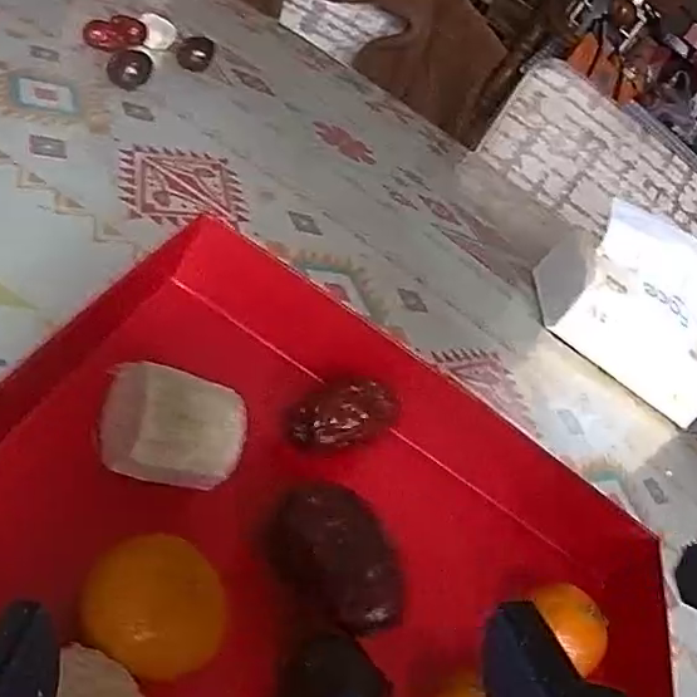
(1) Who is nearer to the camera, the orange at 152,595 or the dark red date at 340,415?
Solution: The orange.
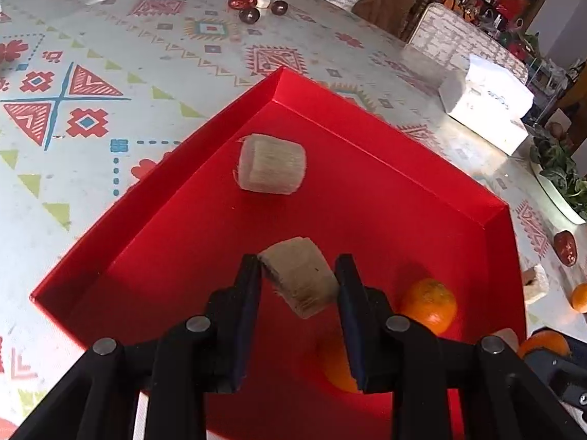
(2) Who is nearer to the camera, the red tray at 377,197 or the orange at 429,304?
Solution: The orange.
